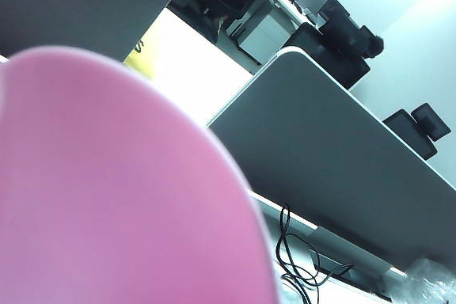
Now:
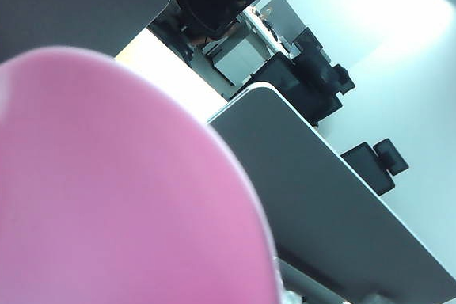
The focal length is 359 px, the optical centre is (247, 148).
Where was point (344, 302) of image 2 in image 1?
[392, 268]
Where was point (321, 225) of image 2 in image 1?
[363, 190]
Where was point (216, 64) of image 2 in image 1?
[241, 44]
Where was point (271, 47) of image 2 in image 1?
[295, 21]
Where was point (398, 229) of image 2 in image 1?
[444, 189]
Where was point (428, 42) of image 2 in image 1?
out of view
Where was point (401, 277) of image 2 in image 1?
[450, 240]
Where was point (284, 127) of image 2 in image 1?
[317, 91]
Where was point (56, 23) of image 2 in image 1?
[85, 7]
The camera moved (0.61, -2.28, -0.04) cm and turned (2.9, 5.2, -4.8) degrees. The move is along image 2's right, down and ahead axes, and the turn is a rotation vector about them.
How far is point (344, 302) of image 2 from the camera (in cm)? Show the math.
In image 1: (392, 268)
Lens distortion: small
Without the rotation = (392, 268) rotated by (-2.9, -5.2, 4.8) degrees = (347, 295)
Shift in y = 295 - 302 = -7 px, too small to triangulate
Depth ≈ 116.6 cm
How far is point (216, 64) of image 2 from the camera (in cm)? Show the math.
In image 1: (241, 44)
Lens distortion: small
Without the rotation = (241, 44) rotated by (-2.9, -5.2, 4.8) degrees = (217, 62)
Shift in y = 62 - 64 = -2 px, too small to triangulate
Depth ≈ 405.4 cm
